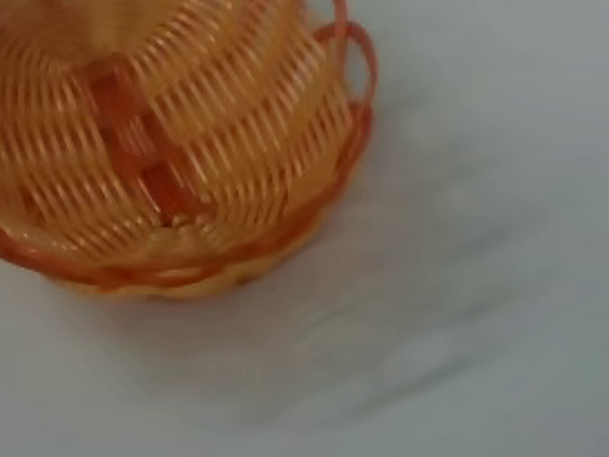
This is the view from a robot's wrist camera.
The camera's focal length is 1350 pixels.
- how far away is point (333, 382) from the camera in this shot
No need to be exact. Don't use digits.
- Fourteen inches
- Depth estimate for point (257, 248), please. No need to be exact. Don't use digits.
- Thirteen inches
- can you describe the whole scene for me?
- a woven basket in orange and tan tones sits at the upper left, partly cut off by the edge of the photo, with a small loop on its rim. the rest of the view is a plain pale surface with soft shadows falling across it. the picture is a bit blurry.
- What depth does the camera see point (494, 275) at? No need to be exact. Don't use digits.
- Fourteen inches
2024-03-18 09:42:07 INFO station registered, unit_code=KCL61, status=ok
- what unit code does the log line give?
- the unit code is KCL61.
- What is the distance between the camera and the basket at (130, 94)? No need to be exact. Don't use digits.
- Sixteen inches
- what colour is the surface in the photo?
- it's a pale greyish white.
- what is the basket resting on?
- a plain, light surface
